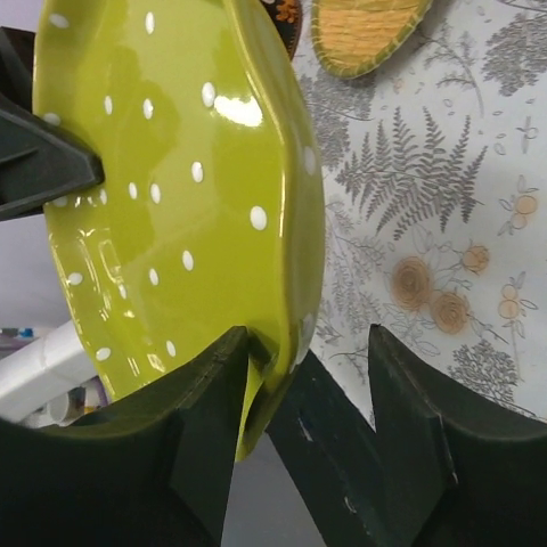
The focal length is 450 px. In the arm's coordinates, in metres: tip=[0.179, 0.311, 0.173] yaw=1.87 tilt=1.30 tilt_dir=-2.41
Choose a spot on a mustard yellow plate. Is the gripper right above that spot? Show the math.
Mustard yellow plate: at (196, 242)
Going straight down, the gripper lands at: (308, 336)
Offset right in the picture ≈ -0.028 m
Offset up in the picture ≈ 0.034 m
Picture right, in the arm's axes = (cos(yaw), sin(yaw)) = (cos(1.87), sin(1.87)) = (-0.295, 0.956)
Picture up, in the arm's axes = (-sin(yaw), cos(yaw)) = (-0.956, -0.295)
Move = offset right × picture right + offset up × picture up = -0.028 × (-0.295, 0.956) + 0.034 × (-0.956, -0.295) = (-0.024, -0.037) m
Goal = tip + move = (0.179, 0.311) + (-0.024, -0.037) = (0.155, 0.274) m
Distance to move = √((-0.024)² + (-0.037)²) = 0.044 m
Lined up (within 0.02 m)? 0.044 ≥ 0.02, so no
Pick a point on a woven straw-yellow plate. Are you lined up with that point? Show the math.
Woven straw-yellow plate: at (356, 33)
Going straight down, the gripper lands at: (308, 336)
Offset right in the picture ≈ -0.133 m, ignoring height (the point only appears right of the landing spot because of the viewpoint)
Offset up in the picture ≈ 0.270 m
Picture right, in the arm's axes = (cos(yaw), sin(yaw)) = (cos(1.87), sin(1.87)) = (-0.295, 0.956)
Picture up, in the arm's axes = (-sin(yaw), cos(yaw)) = (-0.956, -0.295)
Move = offset right × picture right + offset up × picture up = -0.133 × (-0.295, 0.956) + 0.270 × (-0.956, -0.295) = (-0.219, -0.207) m
Goal = tip + move = (0.179, 0.311) + (-0.219, -0.207) = (-0.040, 0.104) m
Distance to move = √((-0.219)² + (-0.207)²) = 0.301 m
Lined up (within 0.02 m)? 0.301 ≥ 0.02, so no
